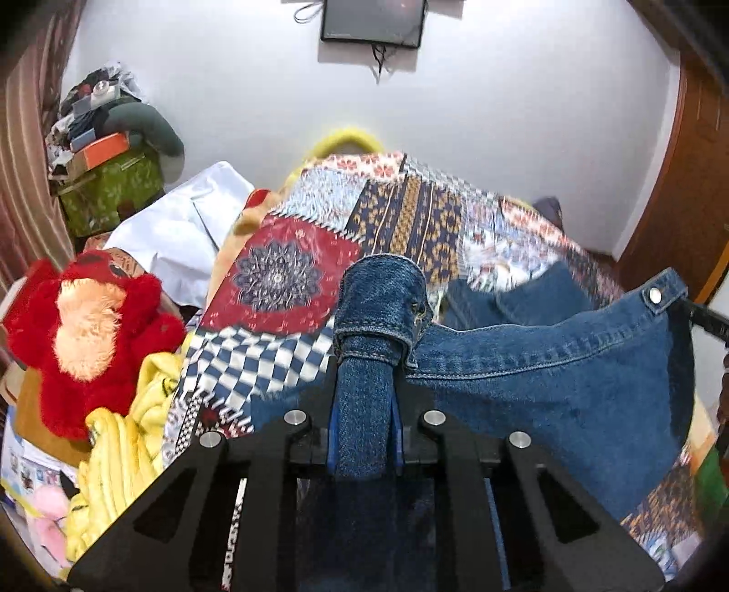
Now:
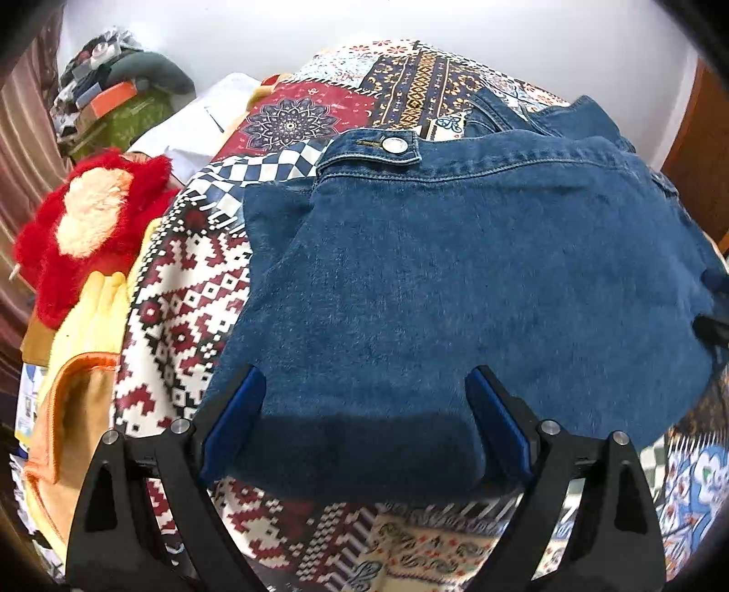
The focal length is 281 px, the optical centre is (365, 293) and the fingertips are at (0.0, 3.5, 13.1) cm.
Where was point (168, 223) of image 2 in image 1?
[189, 426]
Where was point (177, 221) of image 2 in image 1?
[196, 425]
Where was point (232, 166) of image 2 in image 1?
[231, 351]
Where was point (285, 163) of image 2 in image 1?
[281, 365]
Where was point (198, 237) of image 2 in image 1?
[213, 430]
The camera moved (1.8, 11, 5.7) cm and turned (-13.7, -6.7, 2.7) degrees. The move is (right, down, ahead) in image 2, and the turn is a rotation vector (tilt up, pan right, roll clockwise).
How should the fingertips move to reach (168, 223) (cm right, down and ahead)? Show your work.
Same point in image 1: (189, 426)
Lens distortion: too large to triangulate
Estimated depth: about 14.9 cm
Right of the camera: about -13.2 cm
Down from the camera: about -4.6 cm
Offset = (right, down, depth) - fingertips = (-13.2, -4.6, 14.9) - (0.0, 3.5, 13.1) = (-13.2, -8.1, 1.8) cm
If I closed now, would that point be between the fingertips? no
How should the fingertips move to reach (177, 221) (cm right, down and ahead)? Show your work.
Same point in image 1: (196, 425)
Lens distortion: too large to triangulate
Estimated depth: about 15.4 cm
Right of the camera: about -12.7 cm
Down from the camera: about -4.9 cm
Offset = (right, down, depth) - fingertips = (-12.7, -4.9, 15.4) - (0.0, 3.5, 13.1) = (-12.7, -8.4, 2.3) cm
If I closed now, would that point be between the fingertips? no
